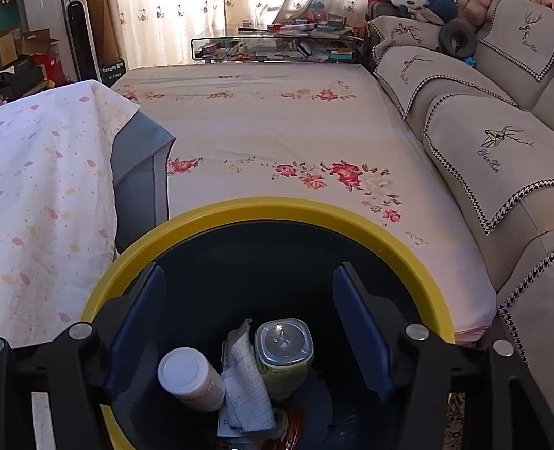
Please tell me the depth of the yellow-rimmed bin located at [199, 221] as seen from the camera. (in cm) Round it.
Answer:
24
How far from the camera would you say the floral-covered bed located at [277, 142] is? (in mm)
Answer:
1245
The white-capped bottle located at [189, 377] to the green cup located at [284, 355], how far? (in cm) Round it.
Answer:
8
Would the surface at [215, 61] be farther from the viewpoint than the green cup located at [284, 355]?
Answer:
yes
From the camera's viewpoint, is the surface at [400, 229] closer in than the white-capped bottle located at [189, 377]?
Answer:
no
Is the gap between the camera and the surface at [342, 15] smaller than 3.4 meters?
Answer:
yes
